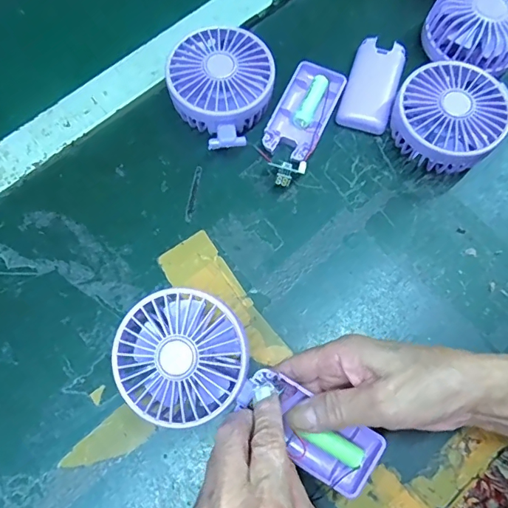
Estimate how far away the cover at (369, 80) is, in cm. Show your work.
Edges: (376, 37), (350, 128)
Real size ≈ 8.4 cm
Size in the image = √((376 - 350)² + (128 - 37)²) = 95 px
Focal length ≈ 450 px
Depth = focal length × real size / size in the image = 450 × 8.4 / 95 = 39.8 cm
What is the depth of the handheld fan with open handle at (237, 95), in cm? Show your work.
Edges: (167, 60), (323, 132)
Real size ≈ 14.3 cm
Size in the image = √((323 - 167)² + (132 - 60)²) = 172 px
Depth = focal length × real size / size in the image = 450 × 14.3 / 172 = 37.4 cm
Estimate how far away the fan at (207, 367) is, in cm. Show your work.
Edges: (117, 328), (381, 458)
Real size ≈ 18.9 cm
Size in the image = √((381 - 117)² + (458 - 328)²) = 294 px
Depth = focal length × real size / size in the image = 450 × 18.9 / 294 = 28.9 cm
